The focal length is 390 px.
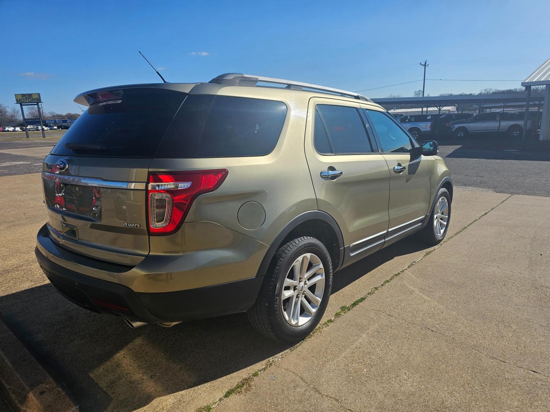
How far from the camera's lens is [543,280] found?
3.92 metres

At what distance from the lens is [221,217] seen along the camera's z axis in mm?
2244

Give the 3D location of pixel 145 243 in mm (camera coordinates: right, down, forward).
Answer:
(-728, 209, 2172)

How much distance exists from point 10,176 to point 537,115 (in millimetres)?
28490

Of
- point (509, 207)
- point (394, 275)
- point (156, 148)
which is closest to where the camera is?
point (156, 148)

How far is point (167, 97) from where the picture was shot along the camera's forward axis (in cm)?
237

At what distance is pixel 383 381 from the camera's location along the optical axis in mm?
2428

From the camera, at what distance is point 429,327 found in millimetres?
3045

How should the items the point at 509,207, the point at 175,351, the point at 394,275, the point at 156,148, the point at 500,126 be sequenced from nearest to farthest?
the point at 156,148 → the point at 175,351 → the point at 394,275 → the point at 509,207 → the point at 500,126

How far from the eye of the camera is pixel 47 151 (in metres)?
23.1

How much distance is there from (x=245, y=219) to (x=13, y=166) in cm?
1566

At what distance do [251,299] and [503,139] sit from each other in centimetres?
2771

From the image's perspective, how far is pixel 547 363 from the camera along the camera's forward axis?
8.46 ft

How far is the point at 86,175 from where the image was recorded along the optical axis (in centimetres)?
236

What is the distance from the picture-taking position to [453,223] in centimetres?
618

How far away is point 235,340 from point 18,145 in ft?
123

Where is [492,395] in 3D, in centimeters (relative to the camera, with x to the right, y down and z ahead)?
(128, 112, 229)

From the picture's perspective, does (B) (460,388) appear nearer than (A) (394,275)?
Yes

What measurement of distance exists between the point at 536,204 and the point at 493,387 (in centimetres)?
642

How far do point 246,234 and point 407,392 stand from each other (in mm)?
1359

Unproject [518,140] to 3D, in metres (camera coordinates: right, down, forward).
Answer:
(15.16, -4.07, 24.06)

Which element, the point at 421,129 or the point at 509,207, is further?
the point at 421,129

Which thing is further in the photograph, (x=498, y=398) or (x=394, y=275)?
(x=394, y=275)
